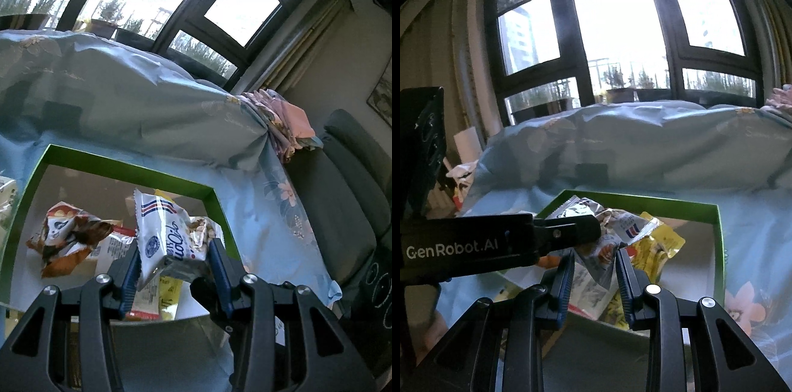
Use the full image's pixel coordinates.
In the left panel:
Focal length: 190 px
Where along the depth axis is the bulky mound at x=118, y=99, counting from the camera?
Answer: Somewhere near 350 mm.
Can you tell if the green box at x=130, y=170 is more than 600 mm away from the camera?
Answer: no
Checking: how far is the point at x=98, y=80 from my camera right now?
Answer: Maybe 304 mm.
What depth does the camera see the yellow packet at x=169, y=289 at?
Answer: 202 mm from the camera.
How far does the orange-brown panda bag at x=69, y=238 lie from the point of view of this shot?
Answer: Its depth is about 122 mm.
Can you measure the yellow packet at x=169, y=289 to the green box at x=130, y=170?
Answer: Just about 168 mm.
How much is the distance from the orange-brown panda bag at x=69, y=238 to the red-and-white packet at x=118, y=244?
Answer: Somewhere around 60 mm.
